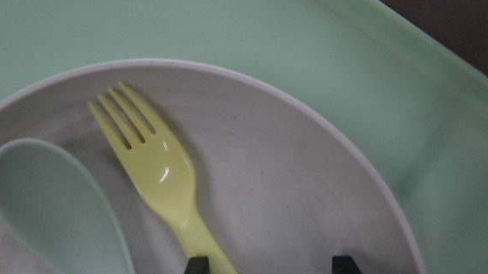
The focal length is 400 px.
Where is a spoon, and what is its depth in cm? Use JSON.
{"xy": [43, 194], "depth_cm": 15.7}
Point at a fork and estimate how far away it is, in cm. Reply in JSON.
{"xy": [151, 155], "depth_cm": 15.3}
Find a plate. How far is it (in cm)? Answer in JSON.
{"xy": [292, 198], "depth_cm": 15.9}
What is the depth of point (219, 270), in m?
0.153
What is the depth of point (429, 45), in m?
0.163
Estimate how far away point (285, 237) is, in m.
0.159
